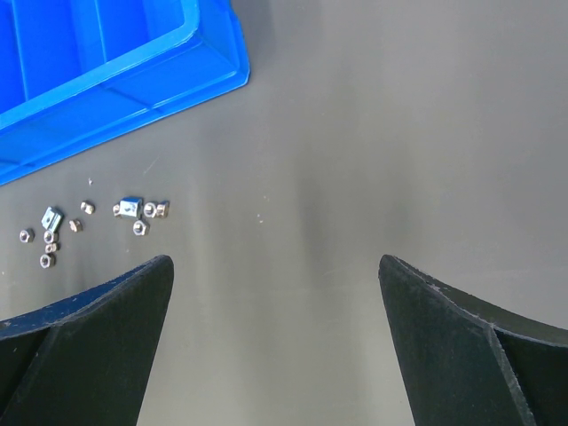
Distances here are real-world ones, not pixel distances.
straight-line distance the spot at pixel (159,98) to the spot at pixel (311,396)	10.0 inches
lens-to-spot at pixel (165,327) distance	11.8 inches
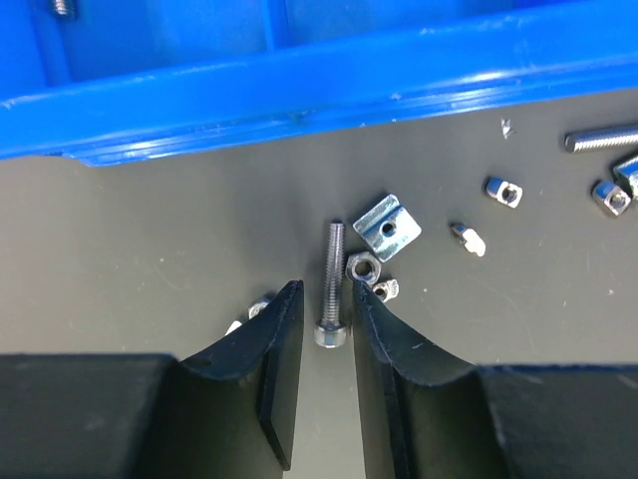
straight-line distance the spot at pixel (443,261) to the spot at pixel (574,112)	3.0 inches
lens-to-spot at pixel (574,112) distance	5.8 inches
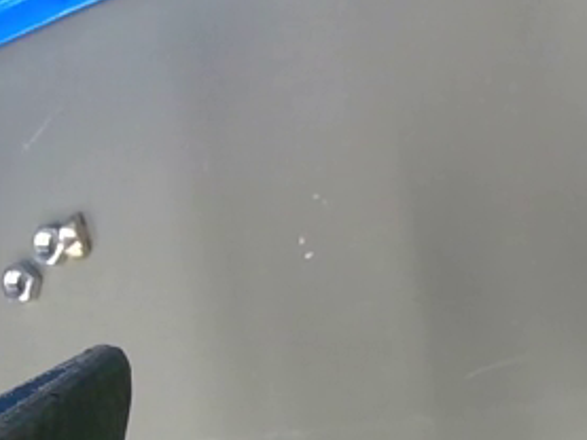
straight-line distance the spot at pixel (232,424) to the spot at pixel (136,22)	5.6 inches
lens-to-spot at pixel (232,424) distance	10.9 inches
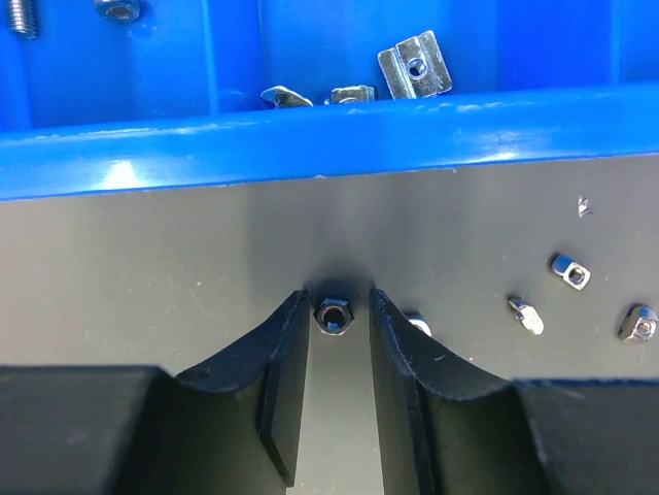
straight-line distance the spot at pixel (137,240) to the spot at pixel (611,160)	7.0 inches
lens-to-spot at pixel (115,65) distance	5.4 inches
